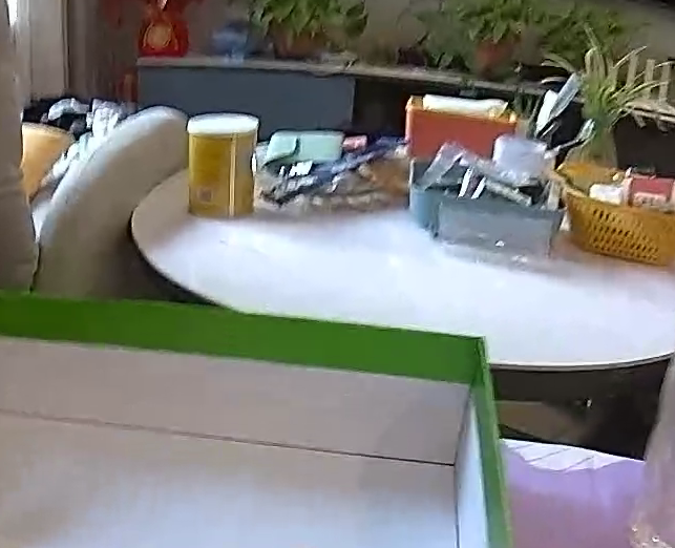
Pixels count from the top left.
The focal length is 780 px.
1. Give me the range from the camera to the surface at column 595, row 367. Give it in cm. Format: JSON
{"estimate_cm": 68.6}
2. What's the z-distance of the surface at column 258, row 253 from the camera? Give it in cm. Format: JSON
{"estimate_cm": 85.1}
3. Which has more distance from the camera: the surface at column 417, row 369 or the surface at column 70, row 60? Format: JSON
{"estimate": "surface at column 70, row 60"}
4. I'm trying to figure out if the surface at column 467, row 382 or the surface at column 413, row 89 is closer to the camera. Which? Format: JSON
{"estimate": "surface at column 467, row 382"}
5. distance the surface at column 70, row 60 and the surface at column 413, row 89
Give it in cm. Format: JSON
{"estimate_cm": 105.7}
